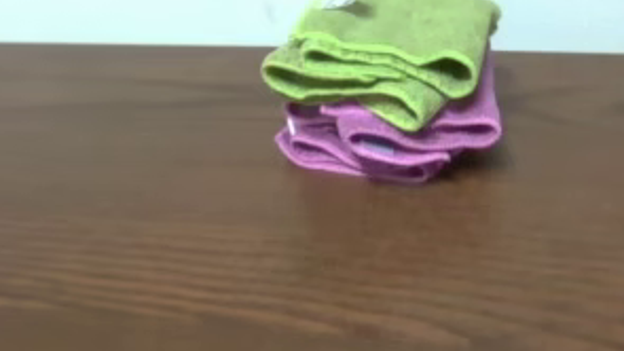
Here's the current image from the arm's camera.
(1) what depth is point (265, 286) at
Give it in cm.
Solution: 36.9
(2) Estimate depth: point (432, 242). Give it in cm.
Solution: 38.1
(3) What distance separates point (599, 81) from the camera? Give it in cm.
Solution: 52.4
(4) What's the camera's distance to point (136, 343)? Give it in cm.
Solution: 34.6
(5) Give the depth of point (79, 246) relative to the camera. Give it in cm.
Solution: 42.5
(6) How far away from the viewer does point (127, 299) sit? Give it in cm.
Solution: 37.6
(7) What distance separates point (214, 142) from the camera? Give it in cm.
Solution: 51.3
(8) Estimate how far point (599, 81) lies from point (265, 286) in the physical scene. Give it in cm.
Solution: 32.3
